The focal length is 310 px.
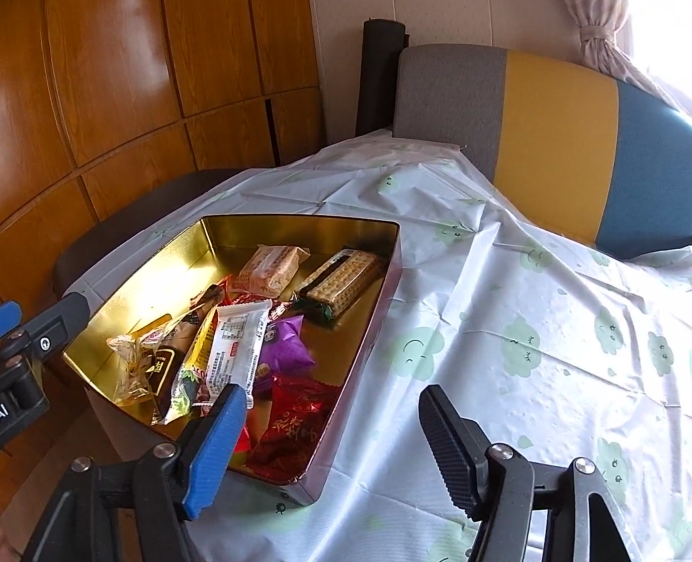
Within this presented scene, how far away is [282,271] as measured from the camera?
31.7 cm

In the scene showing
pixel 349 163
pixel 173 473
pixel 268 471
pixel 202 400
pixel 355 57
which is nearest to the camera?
pixel 173 473

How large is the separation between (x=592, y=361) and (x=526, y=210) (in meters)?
0.754

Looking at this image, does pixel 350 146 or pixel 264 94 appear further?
pixel 264 94

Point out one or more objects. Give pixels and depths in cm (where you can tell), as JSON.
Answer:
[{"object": "gold-lined rectangular metal tin", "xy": [369, 317]}, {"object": "cloth-covered bench", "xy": [535, 357], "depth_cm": 23.3}]

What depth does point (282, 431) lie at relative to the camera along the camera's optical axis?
0.173m

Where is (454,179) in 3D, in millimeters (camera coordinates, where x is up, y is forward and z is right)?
(193, 537, 205)

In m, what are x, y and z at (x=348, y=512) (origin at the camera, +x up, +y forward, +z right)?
(-0.142, 0.151, 0.003)

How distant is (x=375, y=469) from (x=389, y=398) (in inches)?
2.18

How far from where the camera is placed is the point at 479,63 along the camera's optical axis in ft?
2.409

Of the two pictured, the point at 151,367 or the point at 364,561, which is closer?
the point at 364,561

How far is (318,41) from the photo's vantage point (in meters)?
1.159

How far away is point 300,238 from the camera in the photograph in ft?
1.222

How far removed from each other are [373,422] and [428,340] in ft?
0.302

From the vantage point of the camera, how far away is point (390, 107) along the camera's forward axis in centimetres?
102.6

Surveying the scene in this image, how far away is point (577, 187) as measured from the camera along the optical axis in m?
0.704

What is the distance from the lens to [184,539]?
3.9 cm

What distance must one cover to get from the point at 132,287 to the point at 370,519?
13.07 inches
